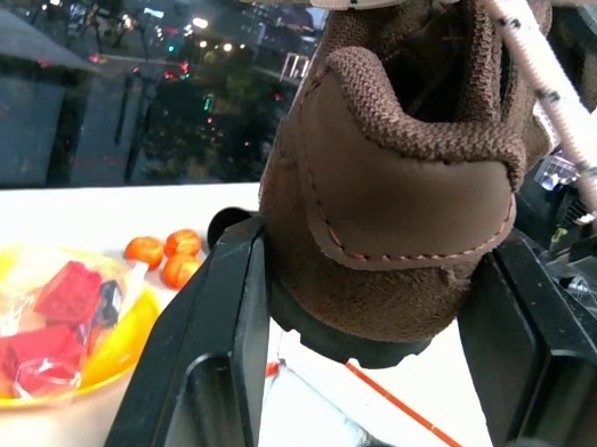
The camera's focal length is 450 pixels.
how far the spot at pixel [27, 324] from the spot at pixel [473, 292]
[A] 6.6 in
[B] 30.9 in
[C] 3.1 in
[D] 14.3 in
D
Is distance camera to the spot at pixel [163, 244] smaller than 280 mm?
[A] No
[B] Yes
A
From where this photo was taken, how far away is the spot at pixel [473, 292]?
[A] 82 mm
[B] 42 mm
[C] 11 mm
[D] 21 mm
A
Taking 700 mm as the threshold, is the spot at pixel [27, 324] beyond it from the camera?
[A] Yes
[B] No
B
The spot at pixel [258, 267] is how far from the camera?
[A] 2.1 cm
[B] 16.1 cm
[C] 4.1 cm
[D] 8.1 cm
D
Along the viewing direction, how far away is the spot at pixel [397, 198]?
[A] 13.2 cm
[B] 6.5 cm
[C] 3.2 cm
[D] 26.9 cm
B
